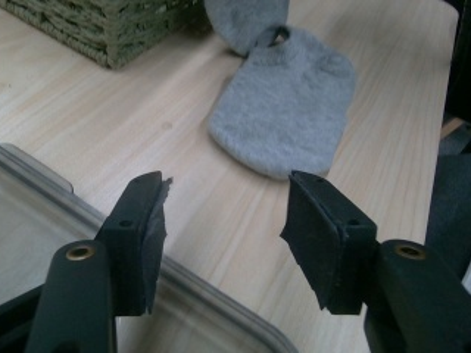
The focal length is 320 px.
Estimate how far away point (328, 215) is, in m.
0.077
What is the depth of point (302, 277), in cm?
14.3
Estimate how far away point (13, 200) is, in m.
0.137
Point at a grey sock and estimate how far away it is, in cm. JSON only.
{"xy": [277, 121], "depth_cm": 19.7}
